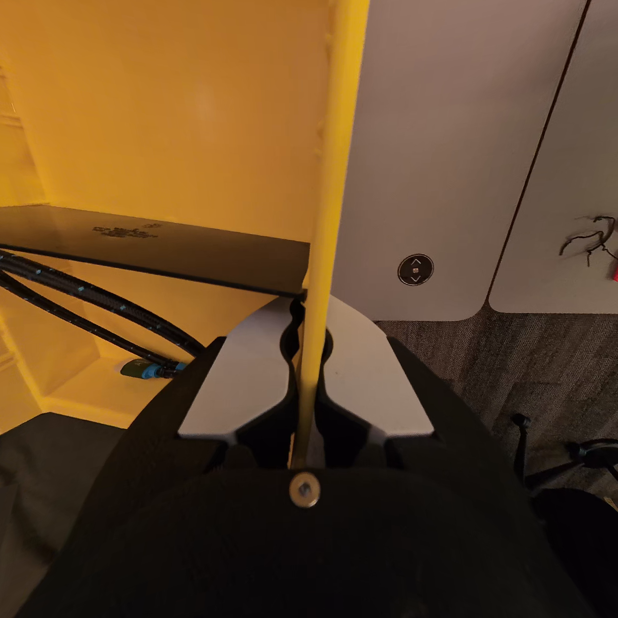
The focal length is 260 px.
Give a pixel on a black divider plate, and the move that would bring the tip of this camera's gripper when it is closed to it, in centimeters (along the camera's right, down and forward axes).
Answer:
(150, 247), offset (-7.4, -2.2, -2.2)

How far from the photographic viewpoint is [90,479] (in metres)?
0.399

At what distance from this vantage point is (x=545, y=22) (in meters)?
0.168

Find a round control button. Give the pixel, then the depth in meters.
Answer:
[415, 269], 0.267 meters

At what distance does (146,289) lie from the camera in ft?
0.623

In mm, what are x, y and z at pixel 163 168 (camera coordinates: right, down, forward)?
(-88, -86, 158)

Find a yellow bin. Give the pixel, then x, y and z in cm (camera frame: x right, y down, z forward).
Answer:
(334, 167), at (0.6, -3.6, 6.5)

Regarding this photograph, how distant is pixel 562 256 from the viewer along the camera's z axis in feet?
0.901

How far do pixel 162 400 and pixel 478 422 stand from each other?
0.085m

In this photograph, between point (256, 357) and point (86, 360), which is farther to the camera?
point (86, 360)

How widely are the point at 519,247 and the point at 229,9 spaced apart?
0.306m

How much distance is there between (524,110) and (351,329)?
0.757 feet

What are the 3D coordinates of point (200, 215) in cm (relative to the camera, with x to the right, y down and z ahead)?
(-7.0, -6.0, 16.7)

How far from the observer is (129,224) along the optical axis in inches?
6.11

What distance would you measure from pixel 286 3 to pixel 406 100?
0.115 metres

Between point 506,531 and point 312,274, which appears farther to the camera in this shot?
point 312,274

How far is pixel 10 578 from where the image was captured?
330mm

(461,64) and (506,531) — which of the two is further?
(461,64)

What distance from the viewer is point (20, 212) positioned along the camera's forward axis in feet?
0.496

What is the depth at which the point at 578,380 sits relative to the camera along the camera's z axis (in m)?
1.179
